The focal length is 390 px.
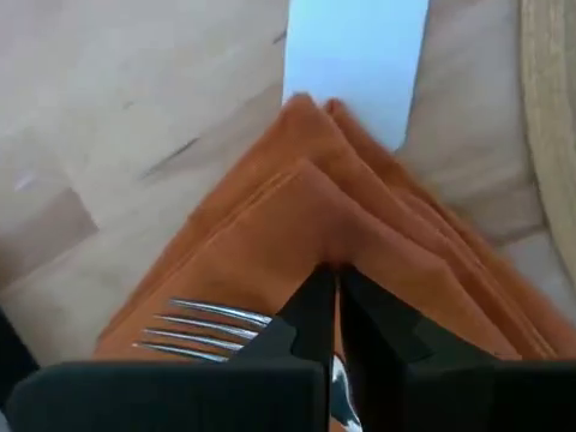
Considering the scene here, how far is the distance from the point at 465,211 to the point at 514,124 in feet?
0.091

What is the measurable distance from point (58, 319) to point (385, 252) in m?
0.140

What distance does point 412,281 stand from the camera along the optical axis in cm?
10.2

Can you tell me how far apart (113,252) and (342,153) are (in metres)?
0.098

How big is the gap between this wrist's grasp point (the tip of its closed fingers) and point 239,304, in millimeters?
30

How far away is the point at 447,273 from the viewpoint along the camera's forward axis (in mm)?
100

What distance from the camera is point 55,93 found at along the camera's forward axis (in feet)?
0.454

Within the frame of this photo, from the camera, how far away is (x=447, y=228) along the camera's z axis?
0.104 meters

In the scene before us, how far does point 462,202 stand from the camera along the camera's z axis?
0.368 ft

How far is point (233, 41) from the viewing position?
0.393 ft

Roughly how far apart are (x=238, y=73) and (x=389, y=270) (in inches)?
2.95

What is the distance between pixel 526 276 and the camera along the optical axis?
0.367 feet

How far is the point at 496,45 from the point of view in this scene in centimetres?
10.2

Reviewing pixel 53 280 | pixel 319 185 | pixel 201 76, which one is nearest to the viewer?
pixel 319 185

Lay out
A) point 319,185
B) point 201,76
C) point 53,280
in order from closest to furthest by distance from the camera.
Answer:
1. point 319,185
2. point 201,76
3. point 53,280

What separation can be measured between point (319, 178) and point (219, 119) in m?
0.045

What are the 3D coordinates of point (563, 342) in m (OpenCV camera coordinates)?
(0.078, 0.036, 0.105)

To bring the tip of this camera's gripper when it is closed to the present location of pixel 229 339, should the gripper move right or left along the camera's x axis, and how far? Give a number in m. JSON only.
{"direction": "left", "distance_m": 0.033}

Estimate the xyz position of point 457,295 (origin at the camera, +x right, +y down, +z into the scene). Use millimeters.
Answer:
(45, 21, 100)

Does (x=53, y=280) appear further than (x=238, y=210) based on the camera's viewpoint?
Yes

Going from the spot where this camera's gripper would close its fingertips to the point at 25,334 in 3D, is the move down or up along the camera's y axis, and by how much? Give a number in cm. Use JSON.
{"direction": "down", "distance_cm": 3.1}

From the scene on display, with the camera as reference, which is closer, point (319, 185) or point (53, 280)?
point (319, 185)

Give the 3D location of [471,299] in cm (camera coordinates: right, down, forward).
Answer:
(4.9, 2.3, 10.2)

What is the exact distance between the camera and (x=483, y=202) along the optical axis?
111 mm

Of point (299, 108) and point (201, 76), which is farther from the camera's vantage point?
point (201, 76)

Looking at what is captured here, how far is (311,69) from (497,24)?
0.051 metres

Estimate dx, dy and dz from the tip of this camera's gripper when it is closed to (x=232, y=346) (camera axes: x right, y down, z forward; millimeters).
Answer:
(-32, 20, 10)
